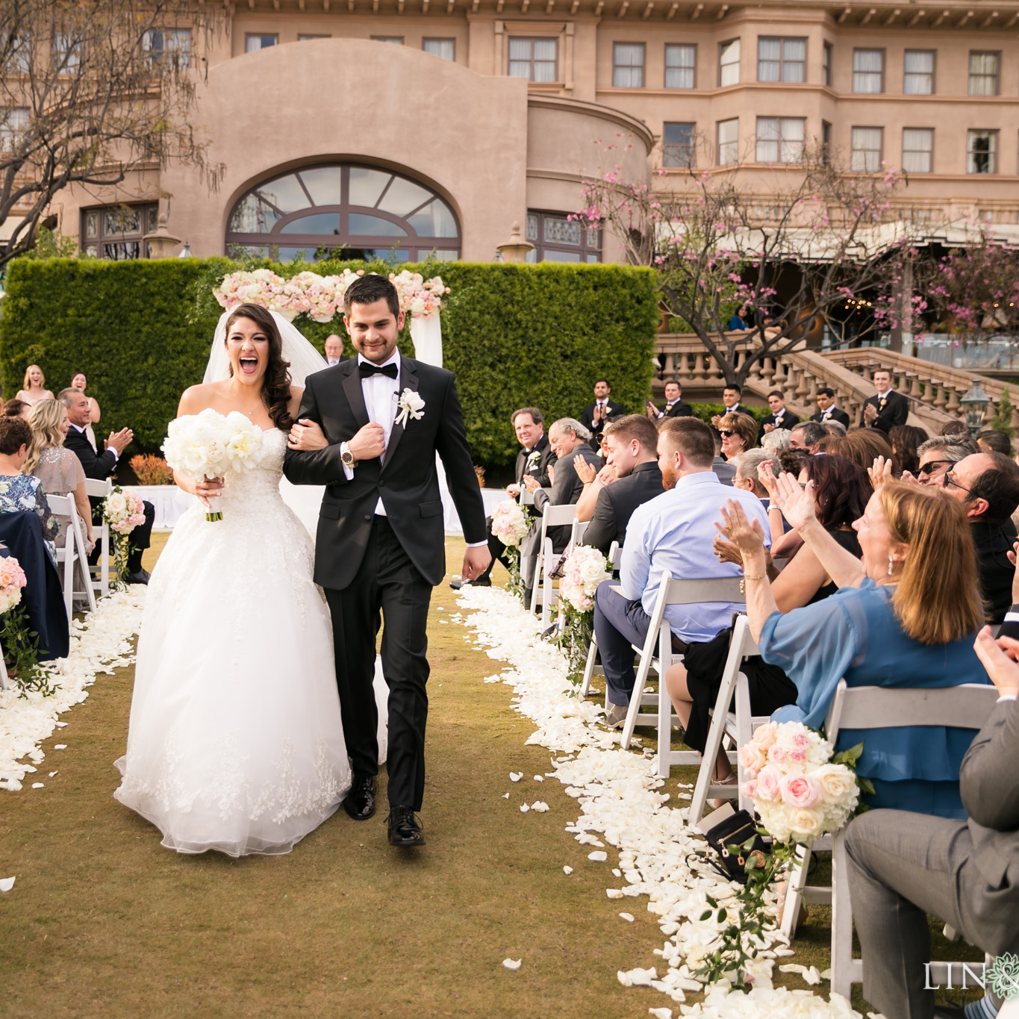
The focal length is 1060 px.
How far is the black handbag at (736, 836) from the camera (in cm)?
412.5
